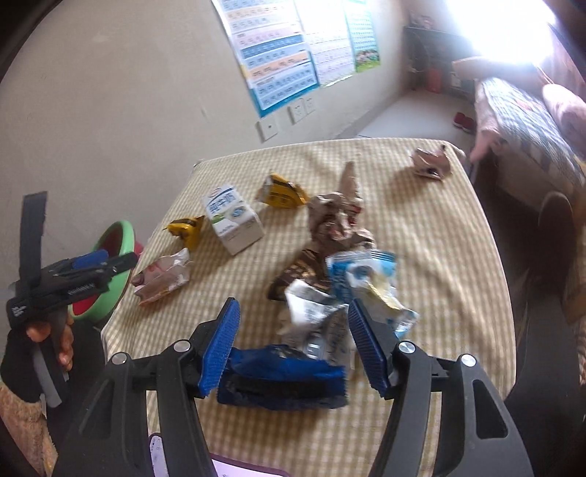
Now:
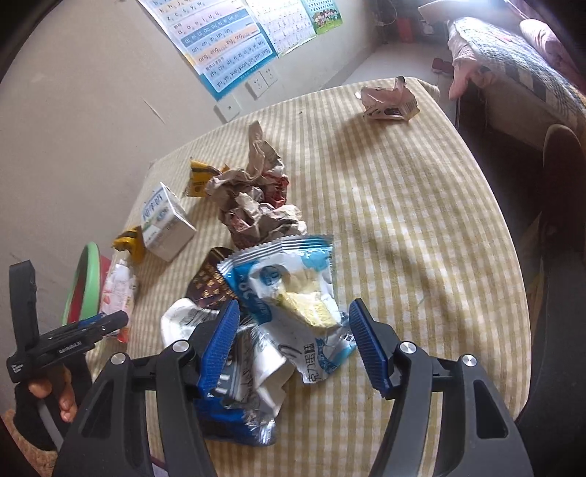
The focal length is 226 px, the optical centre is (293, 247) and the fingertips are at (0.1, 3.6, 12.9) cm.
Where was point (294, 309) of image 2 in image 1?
[378, 296]
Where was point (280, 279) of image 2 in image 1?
[367, 276]
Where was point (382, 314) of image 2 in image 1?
[422, 311]
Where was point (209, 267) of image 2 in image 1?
[301, 263]
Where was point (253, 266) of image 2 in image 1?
[349, 264]
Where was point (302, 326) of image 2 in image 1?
[380, 309]
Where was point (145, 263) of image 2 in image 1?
[198, 253]
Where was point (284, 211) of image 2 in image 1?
[364, 232]
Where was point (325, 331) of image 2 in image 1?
[397, 312]
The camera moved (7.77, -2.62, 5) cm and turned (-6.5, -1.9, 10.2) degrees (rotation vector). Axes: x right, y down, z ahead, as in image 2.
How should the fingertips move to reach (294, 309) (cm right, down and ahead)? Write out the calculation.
Match in image 1: (378, 296)
Lens distortion: too large to triangulate
Estimated depth ≈ 11.8 cm
Right of the camera = (x − centre x) × depth ÷ focal length = (294 − 293) × 11.8 ÷ 226 = 0.1 cm
Down from the camera = (y − centre y) × depth ÷ focal length = (309 − 247) × 11.8 ÷ 226 = 3.2 cm
From the fingertips = (right, down, depth) − fingertips = (0.1, 3.2, 11.8) − (0.1, 3.6, 12.9) = (0.0, -0.4, -1.1) cm
Between the fingers? yes
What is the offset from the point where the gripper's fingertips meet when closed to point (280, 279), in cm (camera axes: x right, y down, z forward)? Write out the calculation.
Match in image 1: (367, 276)
Lens distortion: small
Without the rotation = (367, 276) rotated by (6.5, 1.9, -10.2) degrees = (377, 236)
Shift in x = 377 − 280 = 97 px
Pixels from centre = 377 − 293 = 84 px
Depth = (focal length × move right − pixels from centre × move ahead) ÷ shift = (226 × 7.77 − 84 × 5) ÷ 97 = (1756.02 − 420) ÷ 97 = 1336.02 ÷ 97 = 13.8 cm
Right of the camera = (x − centre x) × depth ÷ focal length = (280 − 293) × 13.8 ÷ 226 = -0.8 cm
Down from the camera = (y − centre y) × depth ÷ focal length = (279 − 247) × 13.8 ÷ 226 = 2.0 cm
From the fingertips = (right, down, depth) − fingertips = (-0.8, 2.0, 13.8) − (0.1, 3.6, 12.9) = (-0.9, -1.6, 0.9) cm
Between the fingers? maybe
